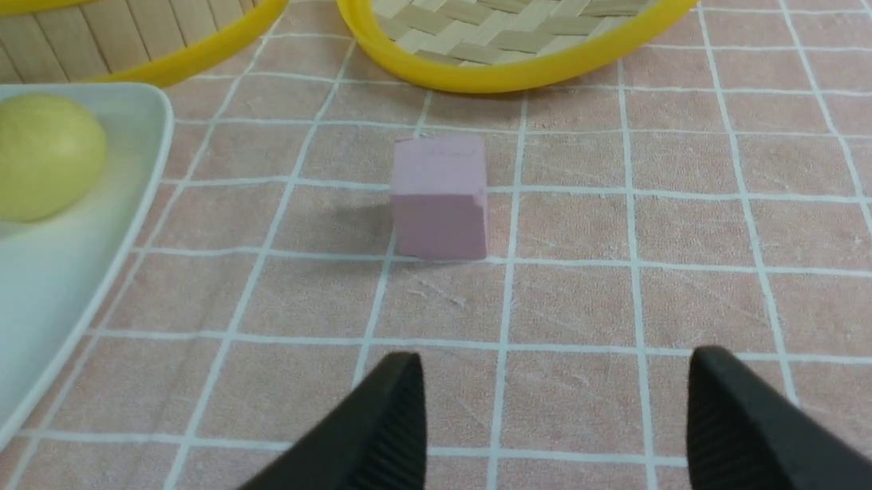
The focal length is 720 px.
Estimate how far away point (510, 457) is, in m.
0.225
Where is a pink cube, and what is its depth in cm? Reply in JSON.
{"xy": [437, 176], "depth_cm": 26.6}
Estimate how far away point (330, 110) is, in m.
0.353
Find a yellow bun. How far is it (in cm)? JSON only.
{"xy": [51, 130], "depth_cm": 28.0}
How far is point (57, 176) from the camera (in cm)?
28.0
